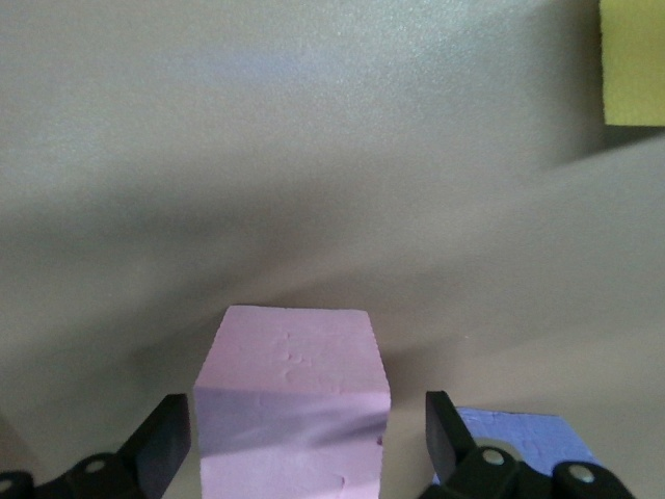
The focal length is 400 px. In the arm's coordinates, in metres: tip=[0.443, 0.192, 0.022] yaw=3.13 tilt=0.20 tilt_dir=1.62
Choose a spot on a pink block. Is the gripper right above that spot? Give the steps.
Pink block: pixel (292, 394)
Spot straight below the gripper: (308, 397)
Offset right in the image ≈ -0.003 m
Offset up in the image ≈ 0.025 m
Image right, in the arm's axes = (cos(yaw), sin(yaw)) = (cos(3.13), sin(3.13)) = (-1.000, 0.012)
Image up, in the arm's axes = (-sin(yaw), cos(yaw)) = (-0.012, -1.000)
Move = offset right * image right + offset up * image up = -0.003 * (-1.000, 0.012) + 0.025 * (-0.012, -1.000) = (0.003, -0.025) m
Goal = tip + move = (0.443, 0.192) + (0.003, -0.025) = (0.446, 0.167) m
Length of the move = sqrt(0.003^2 + (-0.025)^2) = 0.025 m
Lined up (within 0.02 m)? 0.025 >= 0.02, so no
